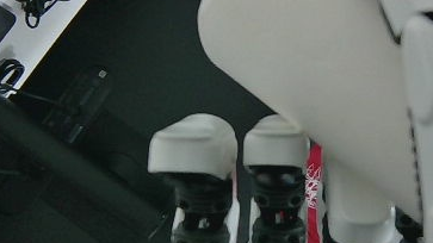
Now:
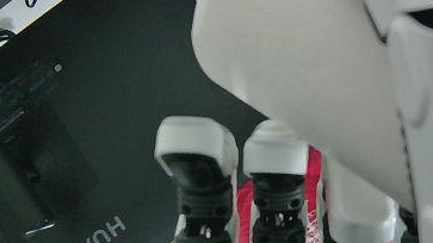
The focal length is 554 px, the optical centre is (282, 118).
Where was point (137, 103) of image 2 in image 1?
[197, 84]
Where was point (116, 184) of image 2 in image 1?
hidden
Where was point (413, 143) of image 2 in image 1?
moved
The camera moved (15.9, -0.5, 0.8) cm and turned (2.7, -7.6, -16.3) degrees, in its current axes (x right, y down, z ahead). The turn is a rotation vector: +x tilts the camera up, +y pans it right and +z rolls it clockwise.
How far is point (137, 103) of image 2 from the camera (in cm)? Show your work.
In image 1: (197, 84)
Lens distortion: small
With the camera's turn undone = (197, 84) rotated by (-2.7, 7.6, 16.3) degrees = (279, 98)
Parallax in x = 279 - 137 = 142 px
Pixels from centre = 279 - 282 = -3 px
Depth = (focal length * move right - pixels from centre * move ahead) / parallax = (554 * 15.9 - (-3) * 0.8) / 142 = (8808.6 - (-2.4)) / 142 = 8811 / 142 = 62.0 cm
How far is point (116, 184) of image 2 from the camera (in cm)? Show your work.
In image 1: hidden, so can't triangulate
Estimated depth ≈ 60.2 cm
